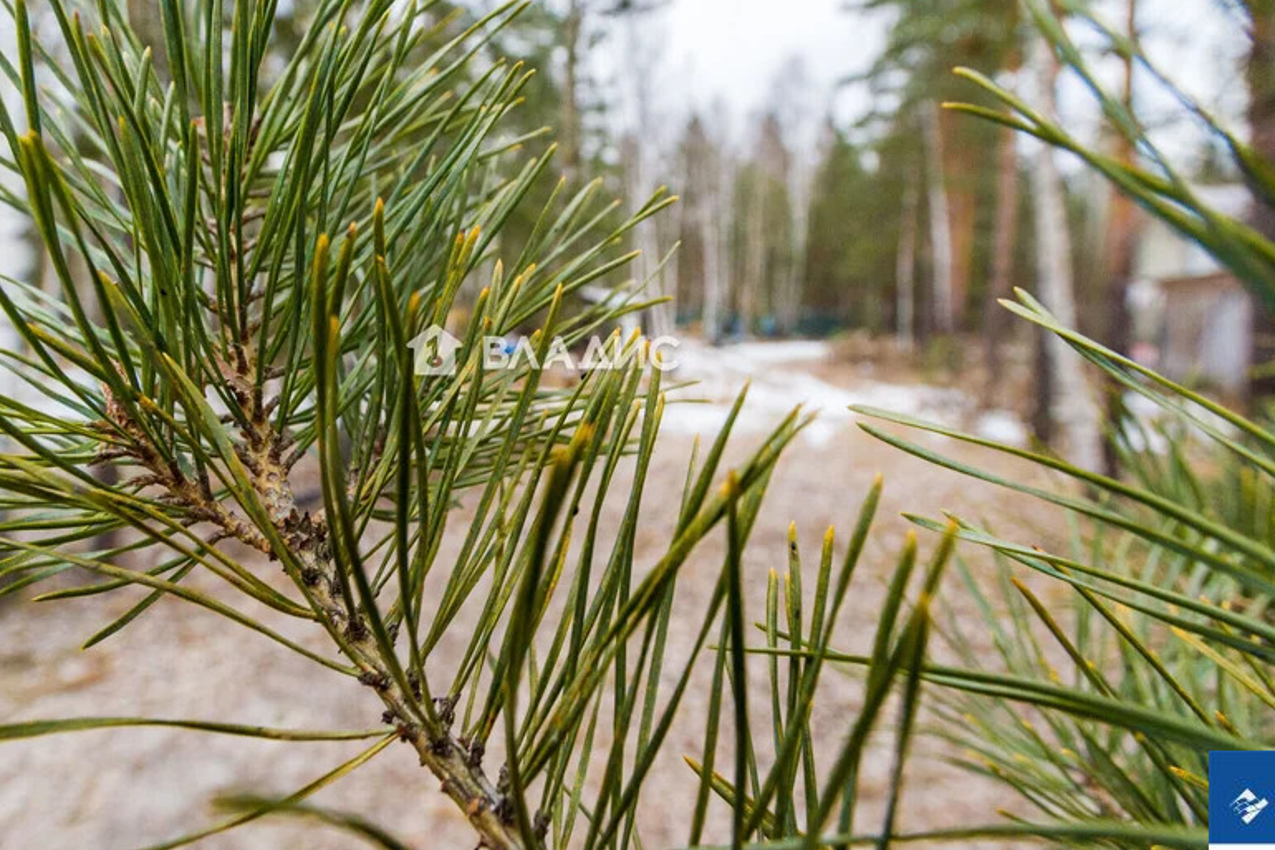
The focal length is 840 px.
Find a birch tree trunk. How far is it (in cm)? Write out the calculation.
Position in the image: (1062, 304)
Endpoints: (1045, 60), (1083, 468)
Apparent span = sqrt((1083 - 1045)**2 + (468 - 60)**2) = 410 px
Actual span ~ 220.0 cm
Depth = focal length * actual span / apparent span = 840 * 220.0 / 410 = 450.7 cm
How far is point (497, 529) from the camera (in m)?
0.765
